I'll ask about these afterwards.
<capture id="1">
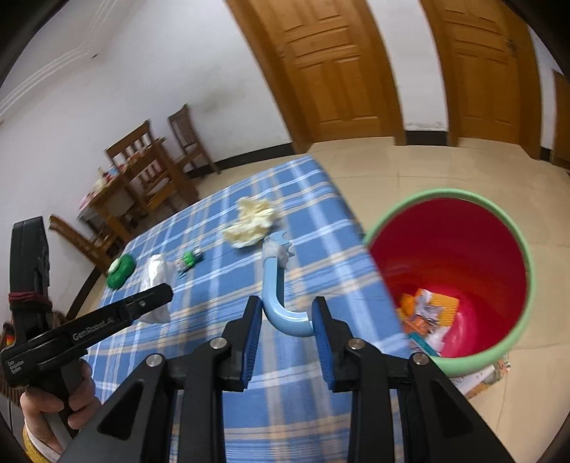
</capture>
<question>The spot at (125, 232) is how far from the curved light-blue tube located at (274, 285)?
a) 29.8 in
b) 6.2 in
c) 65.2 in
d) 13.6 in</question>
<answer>c</answer>
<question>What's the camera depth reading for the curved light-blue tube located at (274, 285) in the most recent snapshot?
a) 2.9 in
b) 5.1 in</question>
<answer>b</answer>
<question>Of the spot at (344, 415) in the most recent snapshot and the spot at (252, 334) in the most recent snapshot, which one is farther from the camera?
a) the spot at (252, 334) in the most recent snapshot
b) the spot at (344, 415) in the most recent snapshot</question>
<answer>b</answer>
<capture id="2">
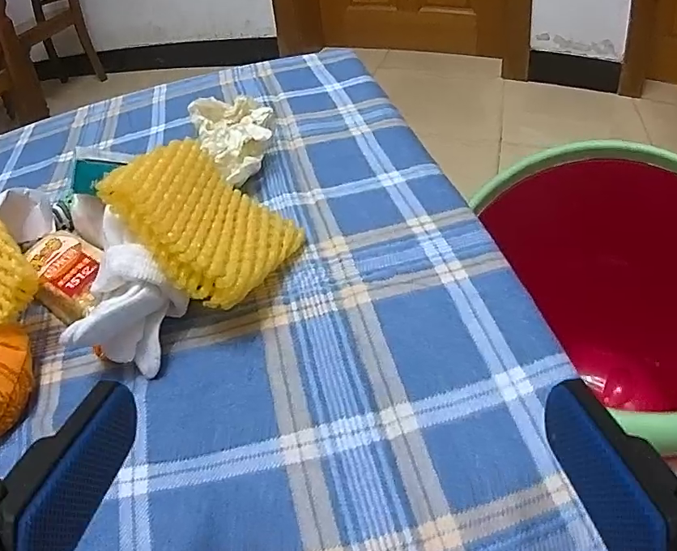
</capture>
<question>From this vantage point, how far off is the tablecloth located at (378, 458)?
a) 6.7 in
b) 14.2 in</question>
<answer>a</answer>
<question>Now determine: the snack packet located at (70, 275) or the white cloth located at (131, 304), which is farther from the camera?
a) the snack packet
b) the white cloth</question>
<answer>a</answer>
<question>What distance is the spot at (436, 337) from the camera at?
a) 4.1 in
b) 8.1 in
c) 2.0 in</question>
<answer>b</answer>
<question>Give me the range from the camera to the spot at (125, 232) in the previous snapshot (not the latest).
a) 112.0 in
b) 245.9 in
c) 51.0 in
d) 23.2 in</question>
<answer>c</answer>
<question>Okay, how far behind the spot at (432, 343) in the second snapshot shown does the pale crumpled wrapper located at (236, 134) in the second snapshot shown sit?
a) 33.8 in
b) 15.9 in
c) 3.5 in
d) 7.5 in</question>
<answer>c</answer>
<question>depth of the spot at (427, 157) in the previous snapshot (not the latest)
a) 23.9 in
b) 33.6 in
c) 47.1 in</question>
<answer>c</answer>
